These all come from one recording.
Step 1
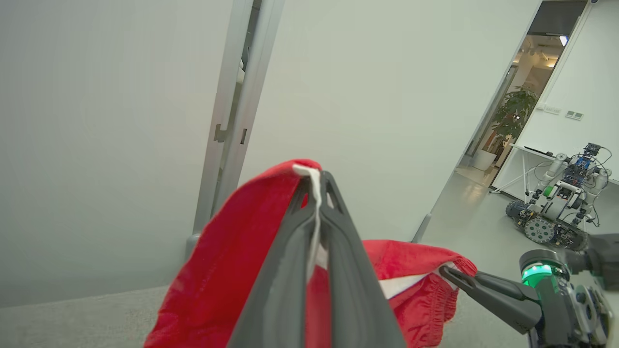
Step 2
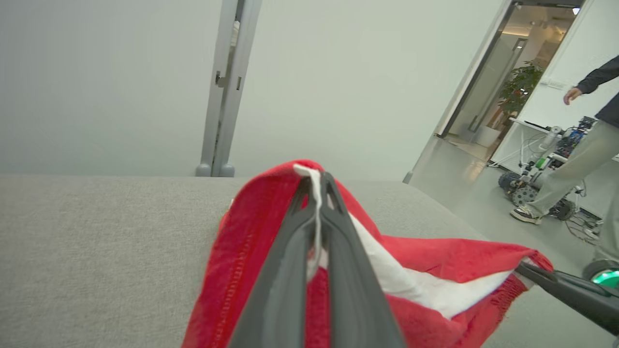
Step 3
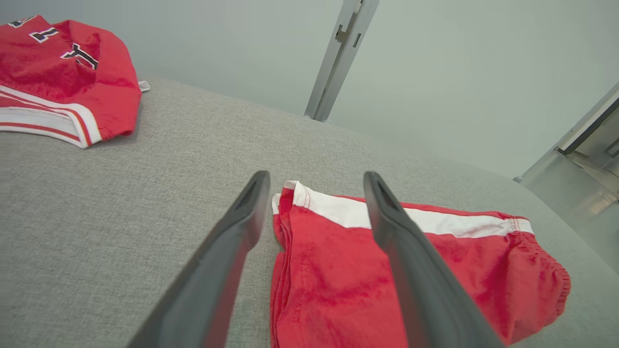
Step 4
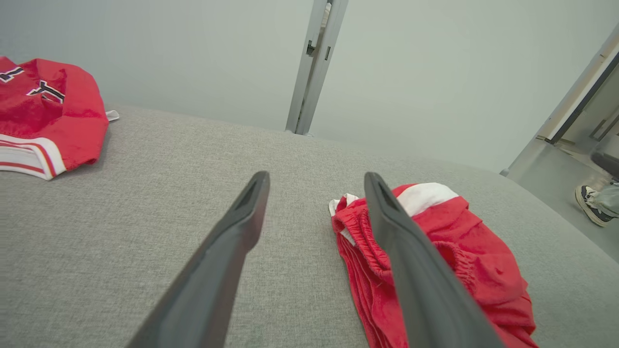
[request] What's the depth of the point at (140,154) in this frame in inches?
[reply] 10.6 in.
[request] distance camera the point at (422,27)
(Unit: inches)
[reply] 25.6 in.
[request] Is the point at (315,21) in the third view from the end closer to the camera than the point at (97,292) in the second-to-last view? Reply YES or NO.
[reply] NO.
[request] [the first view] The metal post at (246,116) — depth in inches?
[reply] 19.2 in.
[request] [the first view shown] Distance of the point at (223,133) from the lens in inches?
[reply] 18.8 in.
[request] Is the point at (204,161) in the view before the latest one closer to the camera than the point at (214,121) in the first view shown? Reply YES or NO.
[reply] YES.
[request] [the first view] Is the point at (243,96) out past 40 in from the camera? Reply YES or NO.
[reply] NO.
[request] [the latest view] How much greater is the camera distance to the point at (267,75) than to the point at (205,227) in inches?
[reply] 17.0 in.
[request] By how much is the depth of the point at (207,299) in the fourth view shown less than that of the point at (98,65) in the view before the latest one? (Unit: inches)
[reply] 8.1 in.
